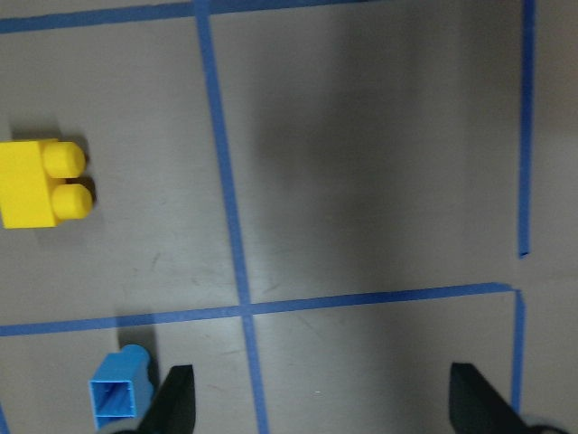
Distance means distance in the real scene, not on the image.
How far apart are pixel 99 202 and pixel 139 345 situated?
13.1 cm

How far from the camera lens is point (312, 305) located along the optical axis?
36.4cm

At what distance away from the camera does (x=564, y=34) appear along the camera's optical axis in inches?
12.27

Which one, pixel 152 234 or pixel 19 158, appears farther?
pixel 152 234

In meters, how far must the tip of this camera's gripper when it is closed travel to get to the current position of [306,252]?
0.193

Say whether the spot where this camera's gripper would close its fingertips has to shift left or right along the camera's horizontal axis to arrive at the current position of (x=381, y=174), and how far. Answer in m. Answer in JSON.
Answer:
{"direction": "right", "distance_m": 0.060}

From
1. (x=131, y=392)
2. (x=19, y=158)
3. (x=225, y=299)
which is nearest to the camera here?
(x=19, y=158)

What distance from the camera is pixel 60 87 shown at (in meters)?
0.312

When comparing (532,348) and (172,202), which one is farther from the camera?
(532,348)

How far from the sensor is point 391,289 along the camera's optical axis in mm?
362

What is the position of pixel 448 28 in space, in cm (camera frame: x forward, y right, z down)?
(30.9, 11.6, -14.0)

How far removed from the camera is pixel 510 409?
0.114 m

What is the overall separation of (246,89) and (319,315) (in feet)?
0.646

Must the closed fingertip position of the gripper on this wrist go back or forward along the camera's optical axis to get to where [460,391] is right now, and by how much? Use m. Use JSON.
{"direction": "back", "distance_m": 0.026}

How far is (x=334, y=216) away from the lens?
343 millimetres

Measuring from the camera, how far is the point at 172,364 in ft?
1.233

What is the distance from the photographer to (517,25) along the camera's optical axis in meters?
0.309

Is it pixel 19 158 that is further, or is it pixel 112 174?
pixel 112 174

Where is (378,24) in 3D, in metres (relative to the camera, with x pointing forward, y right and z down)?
(0.307, 0.064, -0.142)

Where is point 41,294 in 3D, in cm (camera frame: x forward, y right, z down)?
(35.4, -21.2, 6.4)

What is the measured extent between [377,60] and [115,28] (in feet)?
0.634

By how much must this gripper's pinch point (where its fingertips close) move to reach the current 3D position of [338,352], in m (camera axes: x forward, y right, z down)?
(0.216, 0.030, 0.062)

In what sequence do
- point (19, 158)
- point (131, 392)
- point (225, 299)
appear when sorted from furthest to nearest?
point (225, 299) > point (131, 392) > point (19, 158)

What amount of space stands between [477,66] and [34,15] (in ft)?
1.071

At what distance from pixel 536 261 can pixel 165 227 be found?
0.315 metres

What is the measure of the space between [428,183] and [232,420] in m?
0.279

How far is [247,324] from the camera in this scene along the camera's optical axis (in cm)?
36.7
